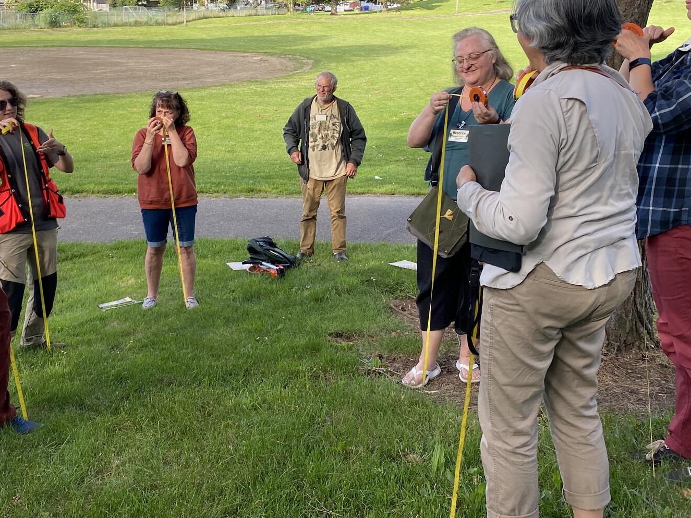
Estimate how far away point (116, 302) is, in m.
5.938
